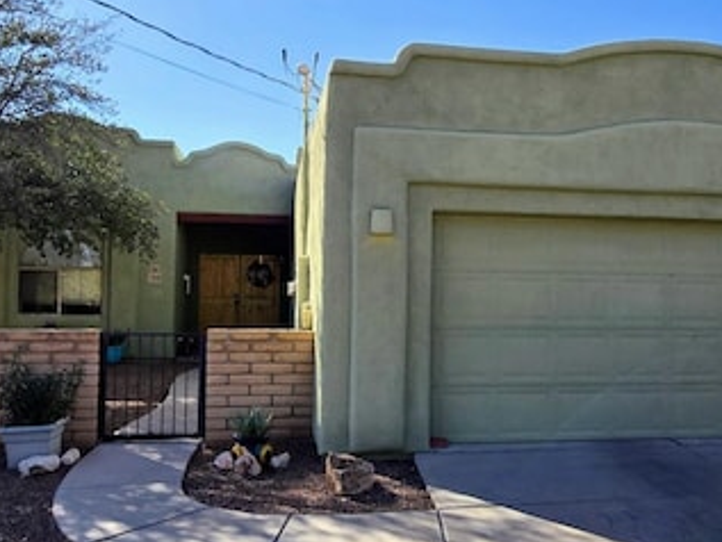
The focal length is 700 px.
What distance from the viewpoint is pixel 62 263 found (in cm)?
1328

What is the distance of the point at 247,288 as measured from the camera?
15398 millimetres

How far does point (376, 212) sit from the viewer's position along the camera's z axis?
597cm

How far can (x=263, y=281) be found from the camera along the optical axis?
607 inches

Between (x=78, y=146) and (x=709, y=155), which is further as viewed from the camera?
(x=78, y=146)

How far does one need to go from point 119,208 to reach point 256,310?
5971 millimetres

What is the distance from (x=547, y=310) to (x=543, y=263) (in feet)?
1.49

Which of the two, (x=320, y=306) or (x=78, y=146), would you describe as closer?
(x=320, y=306)

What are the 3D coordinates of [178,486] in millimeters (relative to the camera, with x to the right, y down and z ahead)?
(-1358, 1607, 5262)

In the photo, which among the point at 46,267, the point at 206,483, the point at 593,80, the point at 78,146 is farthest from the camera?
the point at 46,267

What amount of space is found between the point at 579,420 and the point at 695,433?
1184 millimetres

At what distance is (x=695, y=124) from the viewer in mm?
6451

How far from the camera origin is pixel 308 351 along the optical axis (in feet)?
21.7

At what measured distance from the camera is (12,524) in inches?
178

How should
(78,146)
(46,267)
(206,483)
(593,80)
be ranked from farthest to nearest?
(46,267), (78,146), (593,80), (206,483)

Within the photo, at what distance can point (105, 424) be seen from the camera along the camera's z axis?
7096 millimetres

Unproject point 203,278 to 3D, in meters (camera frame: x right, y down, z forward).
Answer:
(-3.43, 0.17, 15.35)

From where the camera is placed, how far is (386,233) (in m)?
5.99

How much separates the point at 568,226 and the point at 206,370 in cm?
366

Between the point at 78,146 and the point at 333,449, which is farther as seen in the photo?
the point at 78,146

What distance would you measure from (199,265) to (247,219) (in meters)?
2.26

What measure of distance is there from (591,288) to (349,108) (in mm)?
2839

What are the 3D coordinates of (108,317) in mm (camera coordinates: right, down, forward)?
(-4710, 868, 13138)
